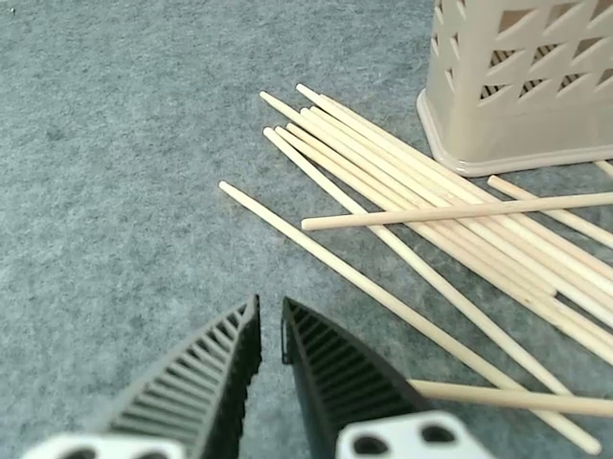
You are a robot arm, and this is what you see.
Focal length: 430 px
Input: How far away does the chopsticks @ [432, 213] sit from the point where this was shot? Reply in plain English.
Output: The depth at the chopsticks @ [432, 213] is 7.7 inches.
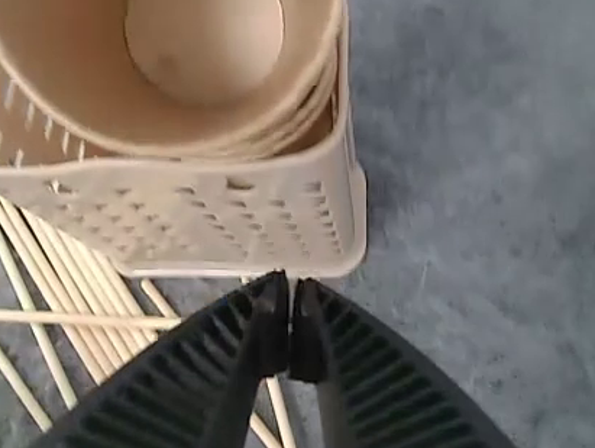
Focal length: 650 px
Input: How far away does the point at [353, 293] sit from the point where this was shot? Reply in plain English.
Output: The depth at the point at [353, 293] is 14.0 inches.
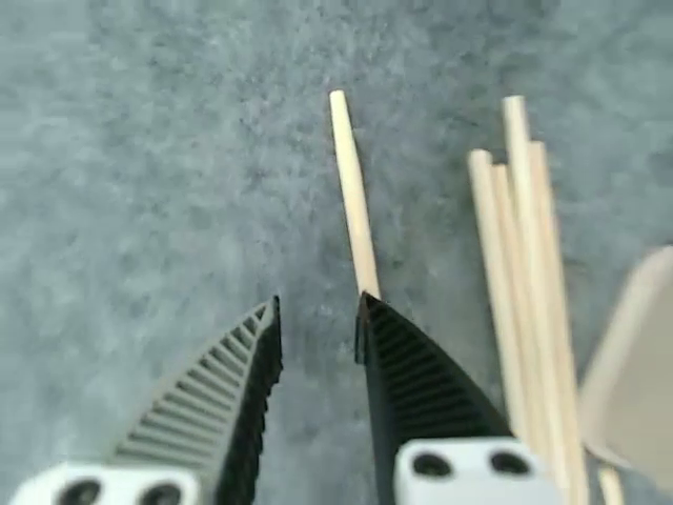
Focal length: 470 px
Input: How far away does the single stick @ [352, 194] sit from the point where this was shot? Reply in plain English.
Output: The depth at the single stick @ [352, 194] is 5.2 inches.
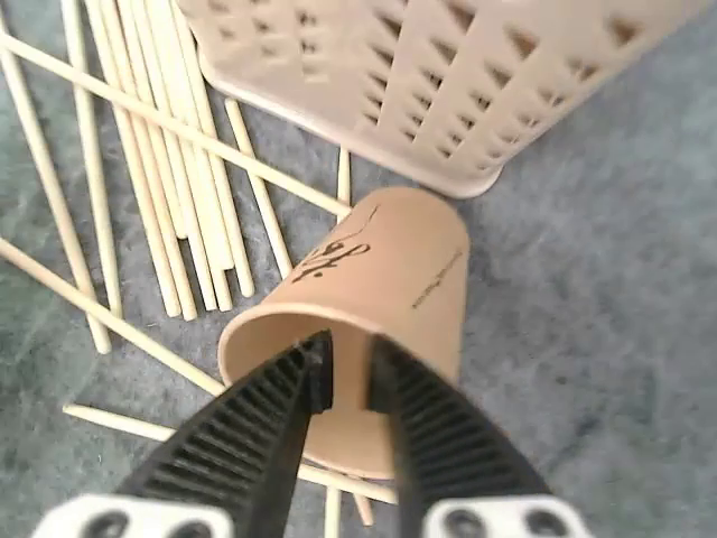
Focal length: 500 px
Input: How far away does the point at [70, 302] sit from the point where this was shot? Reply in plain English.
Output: The depth at the point at [70, 302] is 8.6 inches.
